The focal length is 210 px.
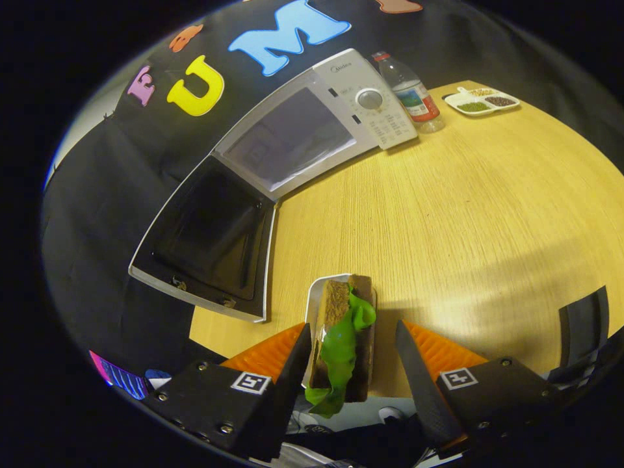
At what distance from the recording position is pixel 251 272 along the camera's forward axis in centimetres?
36.3

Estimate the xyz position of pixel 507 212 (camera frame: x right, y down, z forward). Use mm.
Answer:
(204, -31, 155)

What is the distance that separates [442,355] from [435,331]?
0.333ft

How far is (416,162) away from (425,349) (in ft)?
1.039

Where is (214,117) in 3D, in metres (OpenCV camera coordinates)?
(-0.432, -0.546, 0.687)

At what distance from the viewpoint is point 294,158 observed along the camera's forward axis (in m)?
0.444

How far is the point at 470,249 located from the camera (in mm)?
172

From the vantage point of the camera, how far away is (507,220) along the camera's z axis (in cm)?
15.1

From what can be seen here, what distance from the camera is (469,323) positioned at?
137mm

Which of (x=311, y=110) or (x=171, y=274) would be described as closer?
(x=171, y=274)

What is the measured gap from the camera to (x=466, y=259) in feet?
0.562

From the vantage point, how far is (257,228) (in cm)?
44.6

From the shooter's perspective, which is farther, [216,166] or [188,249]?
[216,166]

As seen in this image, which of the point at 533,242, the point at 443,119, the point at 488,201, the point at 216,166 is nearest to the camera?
the point at 533,242

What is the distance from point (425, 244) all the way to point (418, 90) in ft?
1.001

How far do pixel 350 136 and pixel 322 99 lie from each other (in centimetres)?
11.0

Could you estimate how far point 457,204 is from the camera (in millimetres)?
207
